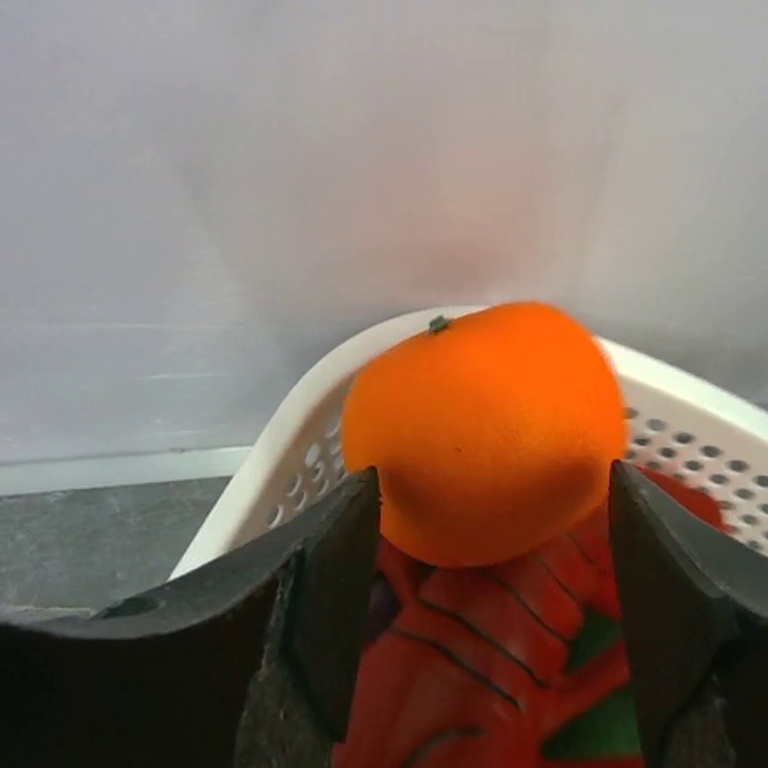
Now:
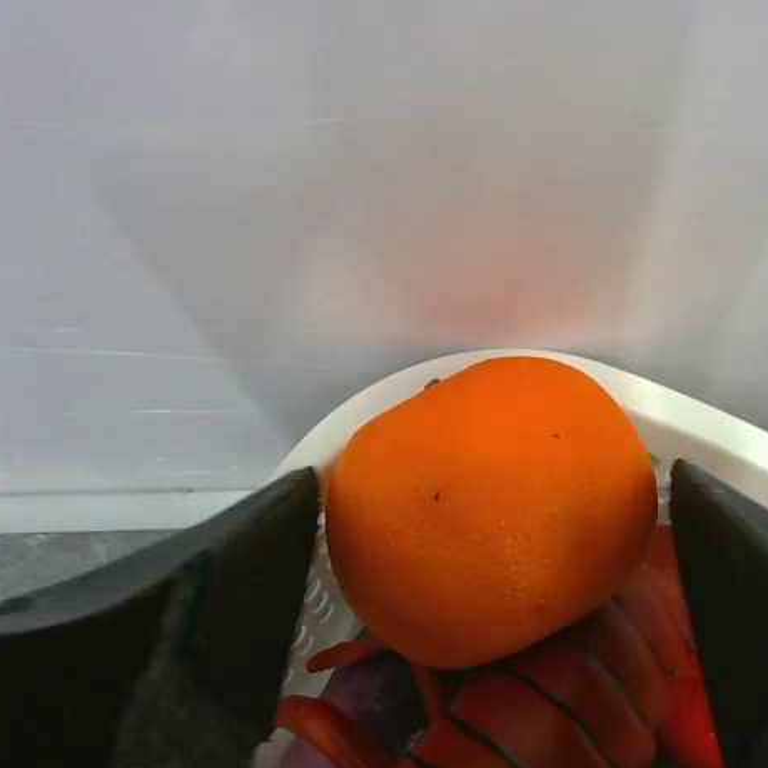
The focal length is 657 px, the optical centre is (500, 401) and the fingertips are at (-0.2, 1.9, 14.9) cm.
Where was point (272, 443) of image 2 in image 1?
[256, 402]
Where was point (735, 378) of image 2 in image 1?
[641, 320]
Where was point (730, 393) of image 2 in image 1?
[640, 333]
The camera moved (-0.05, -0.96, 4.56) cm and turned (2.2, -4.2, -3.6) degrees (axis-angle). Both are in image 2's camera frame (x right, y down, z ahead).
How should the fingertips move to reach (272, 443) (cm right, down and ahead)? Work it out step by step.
In image 1: (256, 402)
Lens distortion: small
With the camera's turn undone = (256, 402) rotated by (-2.2, 4.2, 3.6) degrees = (309, 413)
Shift in x = 309 - 272 = 37 px
Pixels from centre = 309 - 500 = -191 px
Depth = (focal length × move right - pixels from centre × move ahead) / shift = (657 × (-0.05) - (-191) × 4.56) / 37 = (-32.85 - (-870.96)) / 37 = 838.11 / 37 = 22.7 cm
Right of the camera = (x - centre x) × depth / focal length = (272 - 500) × 22.7 / 657 = -7.9 cm
Down from the camera = (y - centre y) × depth / focal length = (443 - 401) × 22.7 / 657 = 1.5 cm
From the fingertips = (right, down, depth) - fingertips = (-7.9, 1.5, 22.7) - (-0.2, 1.9, 14.9) = (-7.7, -0.4, 7.8) cm
Would closing now pinch that exact spot? no
